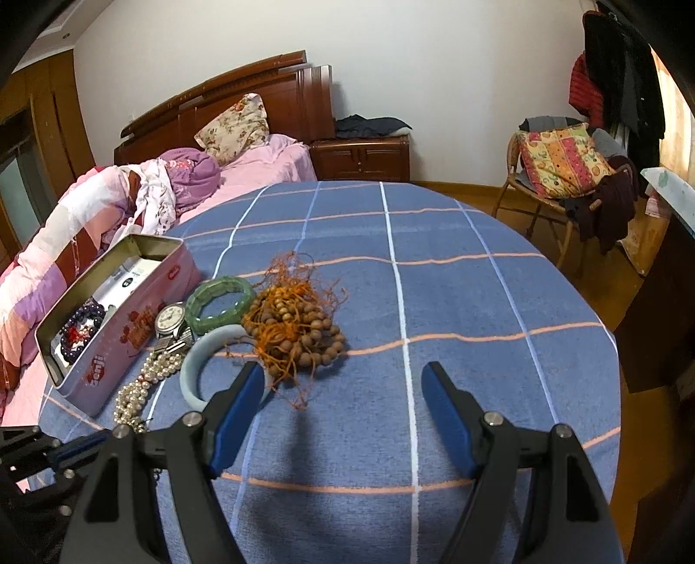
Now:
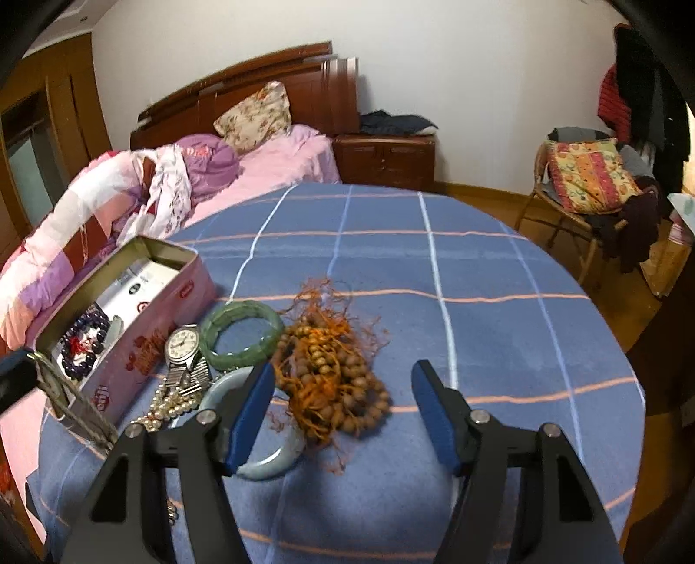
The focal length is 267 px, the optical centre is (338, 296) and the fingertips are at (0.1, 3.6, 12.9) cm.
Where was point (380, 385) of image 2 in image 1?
[335, 329]
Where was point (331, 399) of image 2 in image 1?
[291, 338]
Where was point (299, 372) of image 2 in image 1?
[264, 318]
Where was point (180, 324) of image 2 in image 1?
[168, 303]
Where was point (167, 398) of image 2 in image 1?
[156, 361]
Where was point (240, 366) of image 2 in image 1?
[219, 326]
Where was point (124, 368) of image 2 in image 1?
[118, 341]
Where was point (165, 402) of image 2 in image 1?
[154, 365]
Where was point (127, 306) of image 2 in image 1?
[121, 296]
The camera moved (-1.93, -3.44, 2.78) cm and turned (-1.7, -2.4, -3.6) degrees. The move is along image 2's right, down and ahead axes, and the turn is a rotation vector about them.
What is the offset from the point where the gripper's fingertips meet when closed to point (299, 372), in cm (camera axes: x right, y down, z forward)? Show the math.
Match in image 1: (264, 318)
Lens distortion: small
With the camera's turn undone = (264, 318) rotated by (1.7, 2.4, 3.6) degrees = (275, 306)
Shift in y = 306 - 372 = -66 px
Pixels from centre = 306 - 296 = 10 px
Depth = (focal length * move down - pixels from centre * move ahead) / shift = (267 * (-3.44) - 10 * 2.78) / (-66) = (-918.48 - 27.8) / (-66) = -946.28 / (-66) = 14.3 cm
Right of the camera ≈ -2.2 cm
Down from the camera ≈ 4.2 cm
Offset = (right, down, depth) - fingertips = (-2.2, 4.2, 14.3) - (0.1, 3.6, 12.9) = (-2.3, 0.6, 1.4) cm
Would the fingertips close on that exact spot? maybe
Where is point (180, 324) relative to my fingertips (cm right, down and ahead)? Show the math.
Match in image 1: (168, 303)
Lens distortion: too large to triangulate
Depth ≈ 20.2 cm
Right of the camera ≈ -13.8 cm
Down from the camera ≈ 2.5 cm
Offset = (right, down, depth) - fingertips = (-13.8, 2.5, 20.2) - (0.1, 3.6, 12.9) = (-13.9, -1.1, 7.3) cm
Would the fingertips close on that exact spot? no
